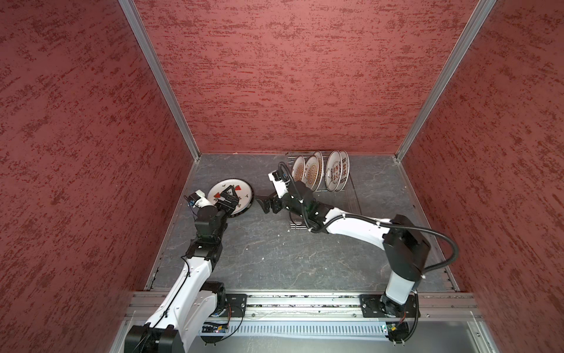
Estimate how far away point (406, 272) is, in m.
0.486
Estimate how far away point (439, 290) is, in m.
0.801
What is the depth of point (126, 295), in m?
0.737
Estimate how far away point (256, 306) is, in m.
0.764
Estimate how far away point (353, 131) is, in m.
1.154
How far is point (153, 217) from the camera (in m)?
0.881
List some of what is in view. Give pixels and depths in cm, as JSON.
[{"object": "white plate red black characters", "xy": [334, 171], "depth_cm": 105.8}, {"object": "patterned white plate", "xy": [345, 164], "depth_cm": 101.2}, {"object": "aluminium base rail", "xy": [260, 305], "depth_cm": 76.5}]
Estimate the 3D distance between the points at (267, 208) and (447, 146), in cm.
81.7
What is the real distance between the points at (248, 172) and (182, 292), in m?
0.743
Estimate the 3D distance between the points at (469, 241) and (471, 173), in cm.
25.3
